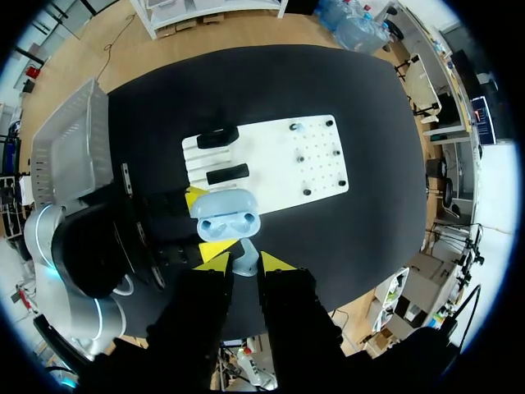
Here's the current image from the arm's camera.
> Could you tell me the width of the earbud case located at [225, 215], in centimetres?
~4.4 centimetres
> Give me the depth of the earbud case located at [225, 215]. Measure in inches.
~4.6 inches
